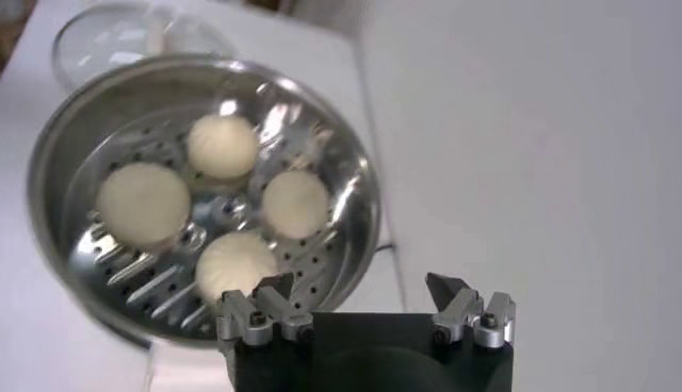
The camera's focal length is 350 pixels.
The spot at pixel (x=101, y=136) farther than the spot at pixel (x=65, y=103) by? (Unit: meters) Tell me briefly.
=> 0.061 meters, approximately.
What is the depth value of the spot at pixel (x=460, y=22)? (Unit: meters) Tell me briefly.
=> About 0.517 meters.
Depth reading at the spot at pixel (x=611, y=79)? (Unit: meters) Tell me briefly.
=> Close to 0.314 meters.
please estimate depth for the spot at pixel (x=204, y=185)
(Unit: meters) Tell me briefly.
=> It's about 0.380 meters away.
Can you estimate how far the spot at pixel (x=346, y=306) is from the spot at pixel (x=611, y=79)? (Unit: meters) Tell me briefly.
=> Approximately 0.422 meters.
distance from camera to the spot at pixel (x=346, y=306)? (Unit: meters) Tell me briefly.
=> Roughly 0.530 meters from the viewpoint.
